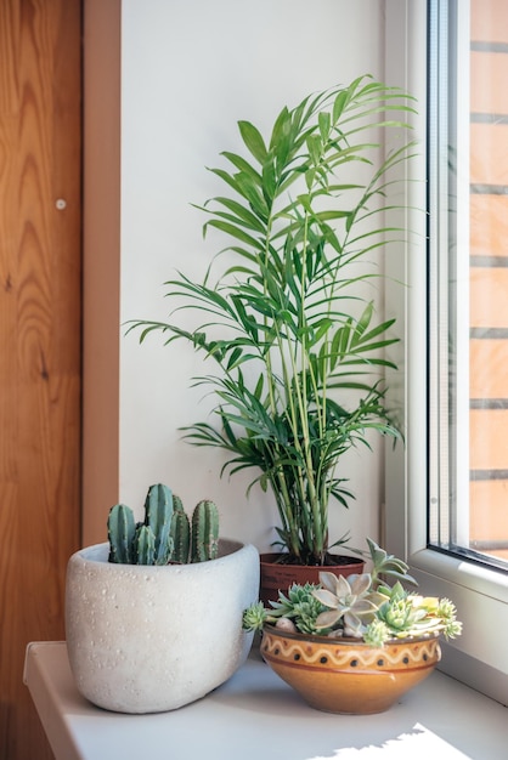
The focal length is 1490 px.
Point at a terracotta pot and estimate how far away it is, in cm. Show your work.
Location: (349, 669)
Edges: (265, 661), (429, 673)
Apparent size = √((429 − 265)² + (673 − 661)²) = 164 px
Physical size ≈ 15.0 cm
Depth = focal length × physical size / apparent size = 1490 × 15.0 / 164 = 136.3 cm
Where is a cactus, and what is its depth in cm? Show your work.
Location: (163, 531)
Edges: (108, 534), (218, 528)
Apparent size = √((218 − 108)² + (534 − 528)²) = 110 px
Physical size ≈ 10.5 cm
Depth = focal length × physical size / apparent size = 1490 × 10.5 / 110 = 142.2 cm
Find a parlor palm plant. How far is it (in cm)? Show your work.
Location: (298, 302)
Edges: (287, 554), (323, 91)
Apparent size = √((323 − 287)² + (554 − 91)²) = 464 px
Physical size ≈ 51.0 cm
Depth = focal length × physical size / apparent size = 1490 × 51.0 / 464 = 163.8 cm
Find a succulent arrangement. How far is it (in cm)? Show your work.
Location: (357, 607)
Edges: (246, 610), (452, 605)
Apparent size = √((452 − 246)² + (610 − 605)²) = 206 px
Physical size ≈ 19.3 cm
Depth = focal length × physical size / apparent size = 1490 × 19.3 / 206 = 139.6 cm
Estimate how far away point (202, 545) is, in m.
1.459
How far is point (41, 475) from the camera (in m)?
2.016
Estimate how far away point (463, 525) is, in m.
1.566
